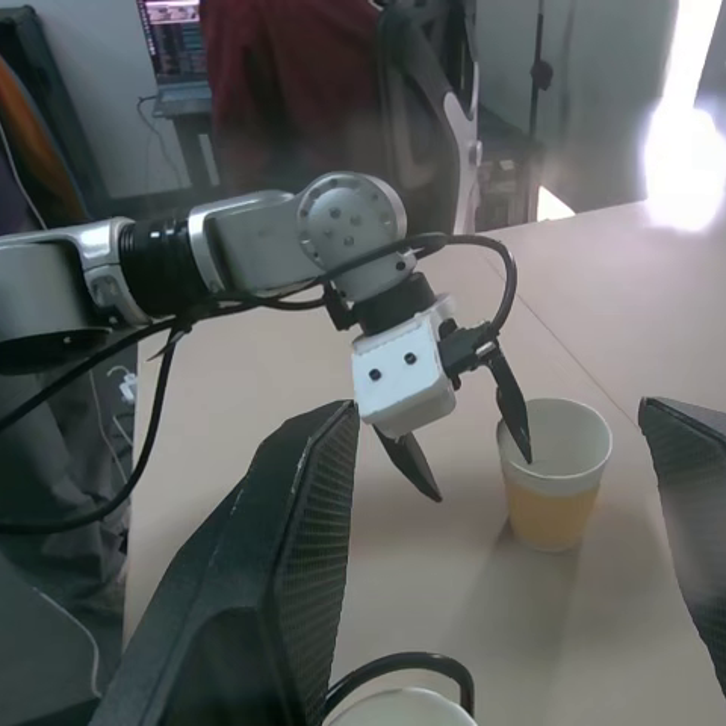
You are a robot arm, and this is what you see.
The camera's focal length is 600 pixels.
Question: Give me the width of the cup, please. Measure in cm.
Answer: 5.9

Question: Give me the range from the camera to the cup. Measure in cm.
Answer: 34.3

